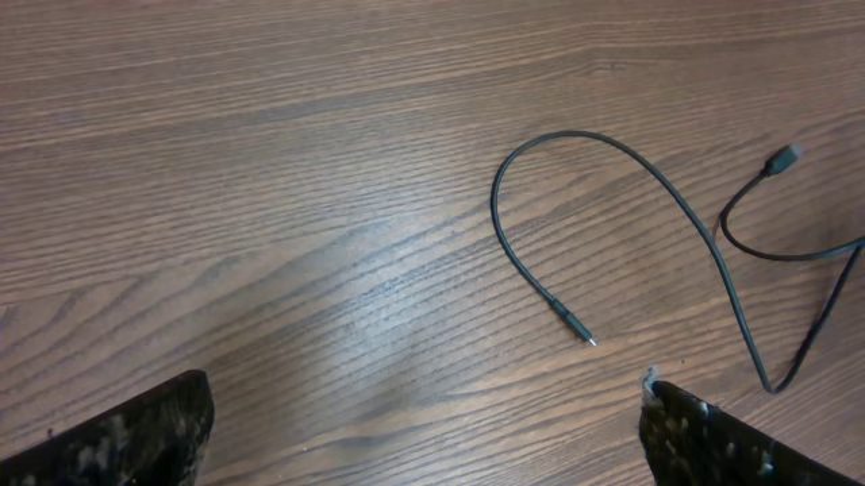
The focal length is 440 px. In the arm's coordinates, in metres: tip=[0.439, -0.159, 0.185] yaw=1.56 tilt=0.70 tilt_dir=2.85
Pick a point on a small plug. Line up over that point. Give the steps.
Small plug: at (785, 157)
Where the gripper would land: (364, 358)
Offset right in the image ≈ 0.358 m
Offset up in the image ≈ 0.169 m
Image right, in the arm's axes = (cos(yaw), sin(yaw)) = (cos(1.56), sin(1.56)) = (0.011, 1.000)
Image up, in the arm's axes = (-sin(yaw), cos(yaw)) = (-1.000, 0.011)
Move = offset right * image right + offset up * image up = 0.358 * (0.011, 1.000) + 0.169 * (-1.000, 0.011) = (-0.165, 0.360) m
Goal = tip + move = (0.439, -0.159) + (-0.165, 0.360) = (0.274, 0.201) m
Length of the move = sqrt((-0.165)^2 + 0.360^2) = 0.396 m
Lined up to begin with (within 0.02 m)? 0.396 >= 0.02, so no
